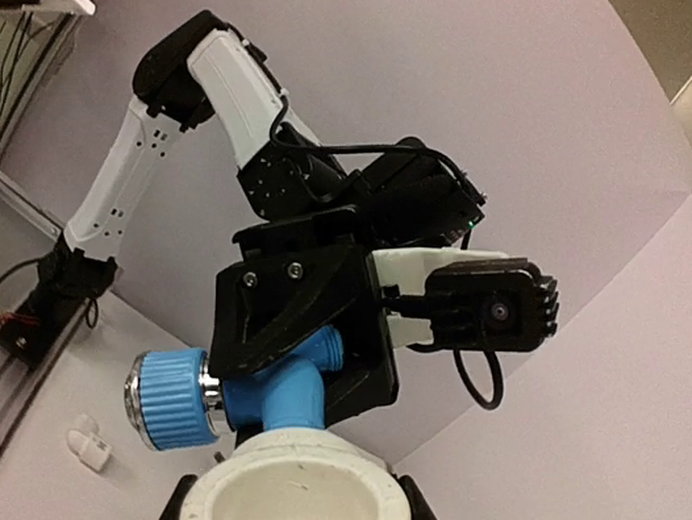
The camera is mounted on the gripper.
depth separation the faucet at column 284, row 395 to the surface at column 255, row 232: 0.066 m
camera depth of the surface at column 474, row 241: 0.779 m
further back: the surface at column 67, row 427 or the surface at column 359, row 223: the surface at column 67, row 427
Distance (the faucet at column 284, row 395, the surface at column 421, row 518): 0.071 m
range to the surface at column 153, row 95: 0.424 m
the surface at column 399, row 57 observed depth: 0.635 m
